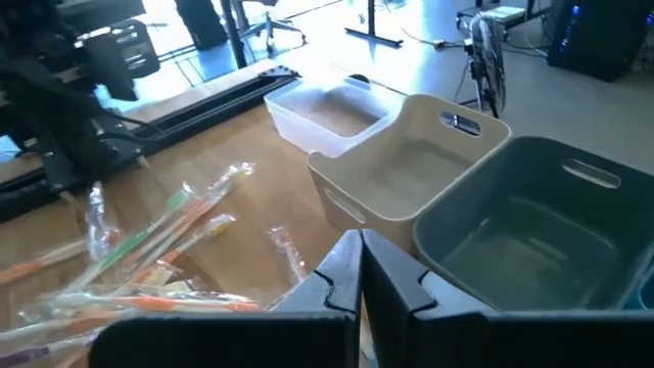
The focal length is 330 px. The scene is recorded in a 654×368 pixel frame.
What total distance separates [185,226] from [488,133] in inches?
14.58

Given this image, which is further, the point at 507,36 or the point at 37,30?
the point at 507,36

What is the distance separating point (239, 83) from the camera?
66.8 cm

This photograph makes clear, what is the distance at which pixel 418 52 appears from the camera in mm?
2814

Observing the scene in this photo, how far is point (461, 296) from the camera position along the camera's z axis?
0.063m

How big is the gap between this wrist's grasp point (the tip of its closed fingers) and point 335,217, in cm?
25.3

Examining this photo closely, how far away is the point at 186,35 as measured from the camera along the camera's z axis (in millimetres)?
3298

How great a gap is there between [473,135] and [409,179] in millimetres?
93

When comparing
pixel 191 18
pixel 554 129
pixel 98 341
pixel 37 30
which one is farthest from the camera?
pixel 191 18

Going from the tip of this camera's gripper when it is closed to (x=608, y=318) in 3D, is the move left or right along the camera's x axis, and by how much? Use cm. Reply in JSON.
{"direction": "right", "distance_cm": 1.8}

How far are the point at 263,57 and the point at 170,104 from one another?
8.739ft

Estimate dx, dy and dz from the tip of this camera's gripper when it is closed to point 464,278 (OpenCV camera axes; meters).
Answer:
(0.112, 0.070, 0.201)

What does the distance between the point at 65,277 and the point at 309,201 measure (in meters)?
0.281

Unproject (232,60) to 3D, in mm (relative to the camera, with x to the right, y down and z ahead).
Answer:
(-950, -1157, 3096)

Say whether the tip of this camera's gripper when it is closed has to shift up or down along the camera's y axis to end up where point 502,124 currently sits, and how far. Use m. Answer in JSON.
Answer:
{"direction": "up", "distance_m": 0.083}

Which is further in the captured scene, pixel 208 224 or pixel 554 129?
pixel 554 129

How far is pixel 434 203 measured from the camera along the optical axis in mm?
280

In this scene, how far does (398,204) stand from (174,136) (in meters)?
0.382

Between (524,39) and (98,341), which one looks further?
(524,39)

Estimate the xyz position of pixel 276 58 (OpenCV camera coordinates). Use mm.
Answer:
(-515, -1127, 2970)

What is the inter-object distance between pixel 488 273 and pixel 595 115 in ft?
7.311

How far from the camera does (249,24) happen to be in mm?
3405

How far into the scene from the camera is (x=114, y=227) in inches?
16.25

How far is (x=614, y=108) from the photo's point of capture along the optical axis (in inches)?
78.12

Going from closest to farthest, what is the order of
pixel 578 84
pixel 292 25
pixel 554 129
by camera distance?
pixel 554 129 < pixel 578 84 < pixel 292 25

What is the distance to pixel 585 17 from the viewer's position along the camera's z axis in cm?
220.4

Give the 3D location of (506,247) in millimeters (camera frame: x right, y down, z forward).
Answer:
(173, 64, 331)
